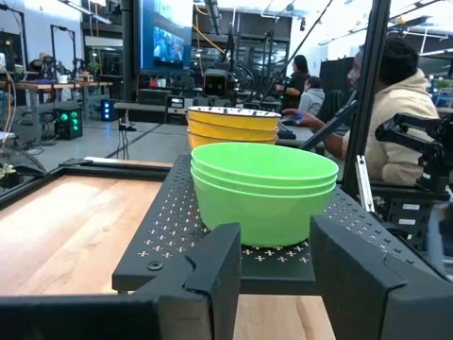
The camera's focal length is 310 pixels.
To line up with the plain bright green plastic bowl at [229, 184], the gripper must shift left.
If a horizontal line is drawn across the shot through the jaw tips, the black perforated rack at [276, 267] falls below it.
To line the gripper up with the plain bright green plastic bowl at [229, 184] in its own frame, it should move 0.8 inches left and 0.9 inches down.
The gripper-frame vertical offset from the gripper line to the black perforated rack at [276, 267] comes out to 3.0 inches down.
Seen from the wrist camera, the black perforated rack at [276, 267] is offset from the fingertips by 0.4 inches right.
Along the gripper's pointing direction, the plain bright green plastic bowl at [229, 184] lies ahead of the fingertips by 3.9 inches.
